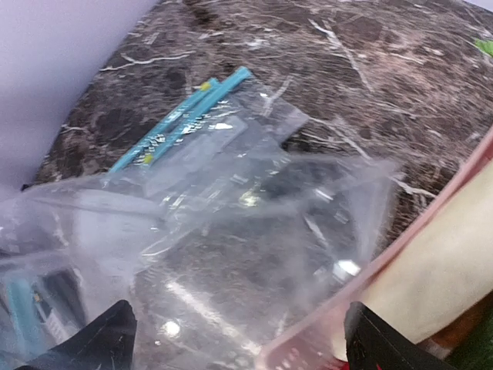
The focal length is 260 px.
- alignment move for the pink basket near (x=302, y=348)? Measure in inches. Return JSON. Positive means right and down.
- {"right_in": 2.1, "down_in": 4.7}
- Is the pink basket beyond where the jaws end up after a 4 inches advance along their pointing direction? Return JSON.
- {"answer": false}
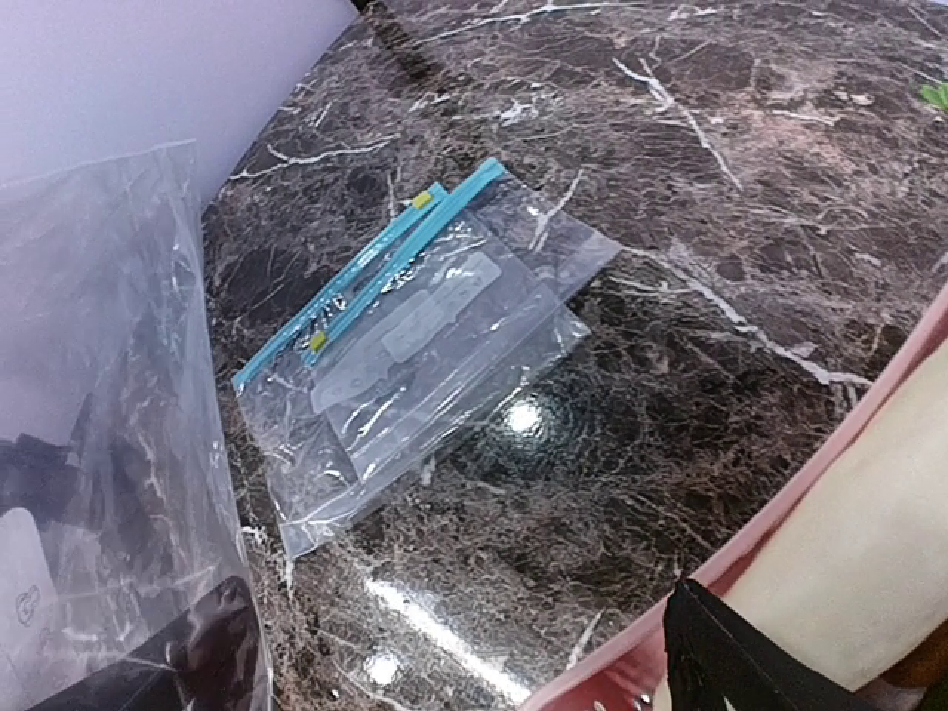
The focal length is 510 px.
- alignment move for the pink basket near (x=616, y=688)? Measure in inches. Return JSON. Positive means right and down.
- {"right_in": 2.6, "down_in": 4.7}
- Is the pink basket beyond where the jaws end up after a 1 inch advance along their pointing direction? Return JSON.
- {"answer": true}
